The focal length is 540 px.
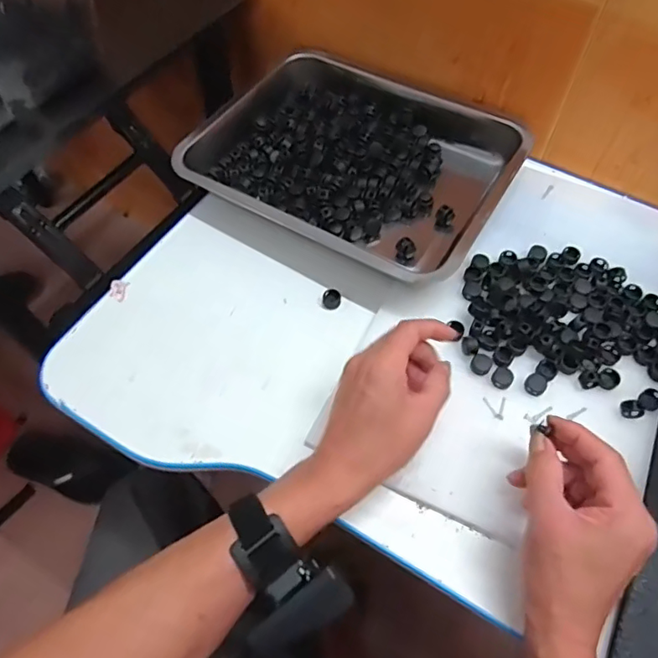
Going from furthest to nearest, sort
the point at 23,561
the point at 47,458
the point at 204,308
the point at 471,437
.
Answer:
the point at 47,458
the point at 23,561
the point at 204,308
the point at 471,437

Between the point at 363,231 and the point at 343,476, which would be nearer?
the point at 343,476

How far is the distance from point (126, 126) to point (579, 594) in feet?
2.178

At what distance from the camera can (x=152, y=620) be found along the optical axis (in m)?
0.326

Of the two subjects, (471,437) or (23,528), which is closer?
(471,437)

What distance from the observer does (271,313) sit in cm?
50.4

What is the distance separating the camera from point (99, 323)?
0.503 metres

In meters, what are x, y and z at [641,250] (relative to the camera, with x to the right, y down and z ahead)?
(0.308, -0.078, 0.509)

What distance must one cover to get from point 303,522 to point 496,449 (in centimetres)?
16.6

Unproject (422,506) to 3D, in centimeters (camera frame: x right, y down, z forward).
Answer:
(7.2, 13.5, 41.5)

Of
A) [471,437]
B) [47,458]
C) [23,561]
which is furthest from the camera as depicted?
[47,458]

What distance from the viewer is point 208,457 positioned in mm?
441

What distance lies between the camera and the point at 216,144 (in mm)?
593

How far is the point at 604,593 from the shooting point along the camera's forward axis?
319mm

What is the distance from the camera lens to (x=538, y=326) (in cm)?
45.7

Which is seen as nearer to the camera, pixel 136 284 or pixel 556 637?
pixel 556 637

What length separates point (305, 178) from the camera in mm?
556

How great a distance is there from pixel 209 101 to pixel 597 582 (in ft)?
1.983

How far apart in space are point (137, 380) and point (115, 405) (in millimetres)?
26

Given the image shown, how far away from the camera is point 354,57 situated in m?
0.629

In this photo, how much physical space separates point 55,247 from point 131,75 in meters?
0.238

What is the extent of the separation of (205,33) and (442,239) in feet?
1.141

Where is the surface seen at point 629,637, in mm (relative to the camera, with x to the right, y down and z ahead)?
(201, 205, 358)
